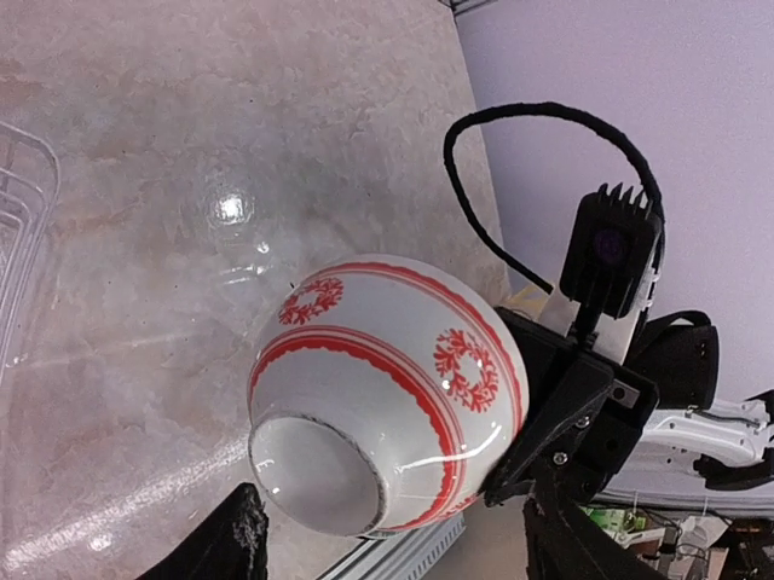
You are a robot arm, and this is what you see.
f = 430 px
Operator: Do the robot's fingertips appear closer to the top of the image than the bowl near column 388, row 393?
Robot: no
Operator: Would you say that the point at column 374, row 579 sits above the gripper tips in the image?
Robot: no
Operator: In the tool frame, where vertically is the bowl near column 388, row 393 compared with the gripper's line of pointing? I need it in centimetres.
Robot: up: 1.2
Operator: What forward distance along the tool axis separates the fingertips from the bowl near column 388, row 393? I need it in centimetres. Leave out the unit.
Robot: 2.7
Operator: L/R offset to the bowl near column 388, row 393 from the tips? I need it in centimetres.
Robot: left: 0.1
